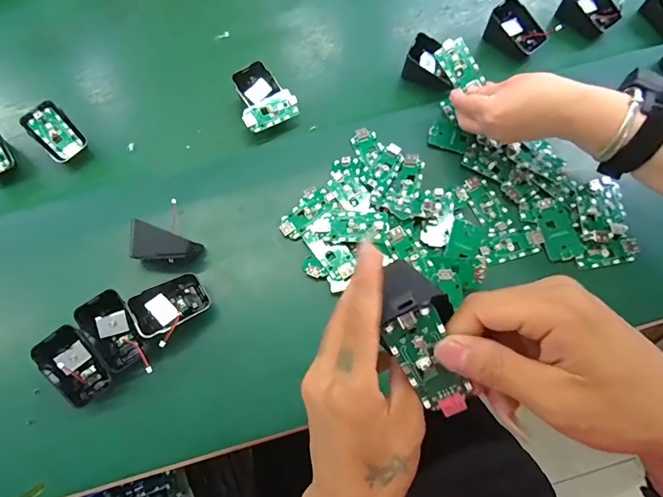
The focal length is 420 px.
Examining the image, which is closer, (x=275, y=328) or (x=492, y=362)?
(x=492, y=362)

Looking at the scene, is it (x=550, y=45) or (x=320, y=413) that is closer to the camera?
(x=320, y=413)

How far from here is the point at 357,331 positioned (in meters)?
0.224

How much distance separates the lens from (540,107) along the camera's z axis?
0.403 m

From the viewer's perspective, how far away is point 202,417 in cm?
38.7

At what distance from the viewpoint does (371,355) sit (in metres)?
0.222

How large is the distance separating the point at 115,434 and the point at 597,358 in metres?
0.375

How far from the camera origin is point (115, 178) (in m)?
0.465

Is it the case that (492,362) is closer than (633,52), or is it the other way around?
(492,362)

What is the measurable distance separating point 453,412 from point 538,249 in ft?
0.881

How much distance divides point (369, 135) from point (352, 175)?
61mm

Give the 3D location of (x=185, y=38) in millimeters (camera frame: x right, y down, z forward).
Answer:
(-205, -295, 577)

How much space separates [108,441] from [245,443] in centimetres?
12.4

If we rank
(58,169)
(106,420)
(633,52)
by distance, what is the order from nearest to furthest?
(106,420) < (58,169) < (633,52)

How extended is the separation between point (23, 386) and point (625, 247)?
0.608m

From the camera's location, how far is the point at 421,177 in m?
0.464

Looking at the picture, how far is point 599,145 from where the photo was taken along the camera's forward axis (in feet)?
1.335

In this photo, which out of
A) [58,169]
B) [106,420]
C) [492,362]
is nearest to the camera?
[492,362]

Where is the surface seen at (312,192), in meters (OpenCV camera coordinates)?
(-0.021, -0.060, 0.452)

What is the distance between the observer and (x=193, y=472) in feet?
1.484

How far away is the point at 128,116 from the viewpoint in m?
0.496

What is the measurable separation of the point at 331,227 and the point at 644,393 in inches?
10.76

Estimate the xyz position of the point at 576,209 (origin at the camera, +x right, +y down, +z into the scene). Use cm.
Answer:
(24.9, -4.0, 46.5)
